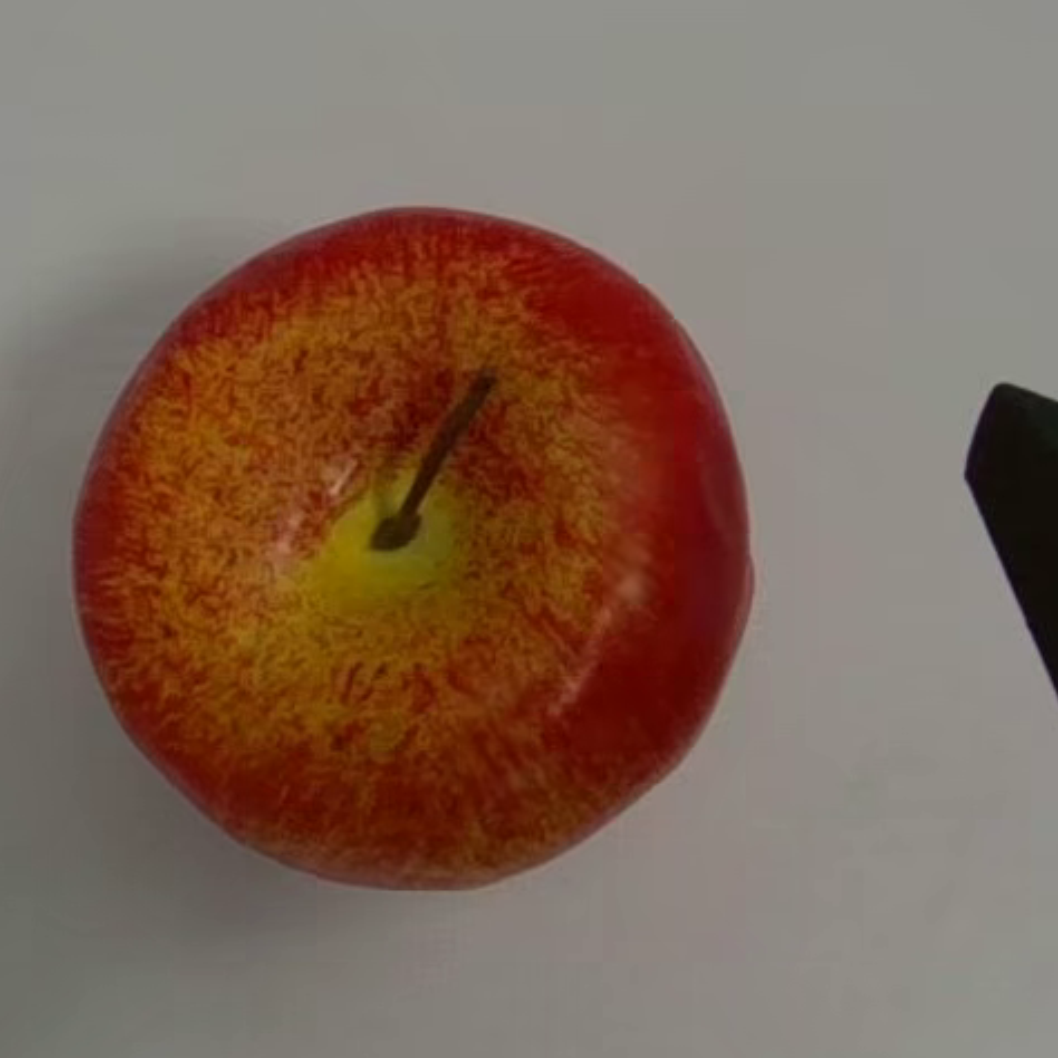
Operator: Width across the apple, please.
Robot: Roughly 0.075 m
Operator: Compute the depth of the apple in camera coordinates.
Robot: Roughly 0.153 m
